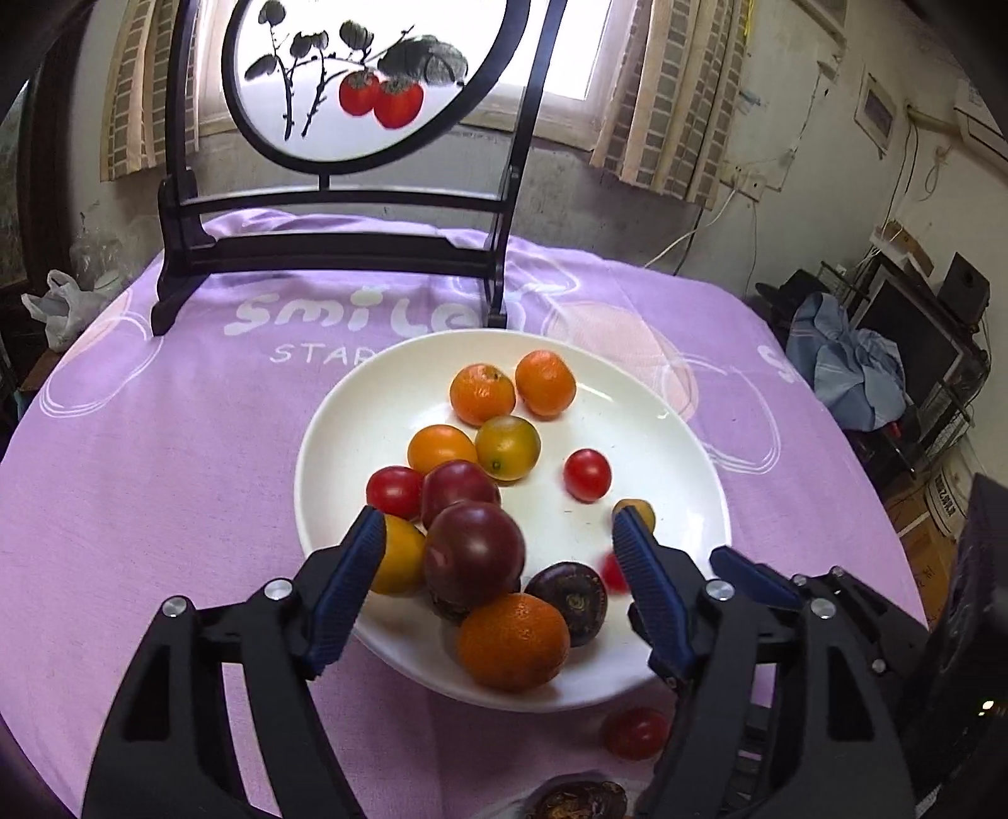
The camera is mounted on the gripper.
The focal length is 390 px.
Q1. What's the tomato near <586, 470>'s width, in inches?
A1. 1.1 in.

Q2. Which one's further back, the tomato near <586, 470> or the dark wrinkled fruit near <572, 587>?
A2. The tomato.

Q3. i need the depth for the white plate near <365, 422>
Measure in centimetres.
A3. 22.8 cm.

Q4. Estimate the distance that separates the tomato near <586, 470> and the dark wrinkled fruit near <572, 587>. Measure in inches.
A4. 2.9 in.

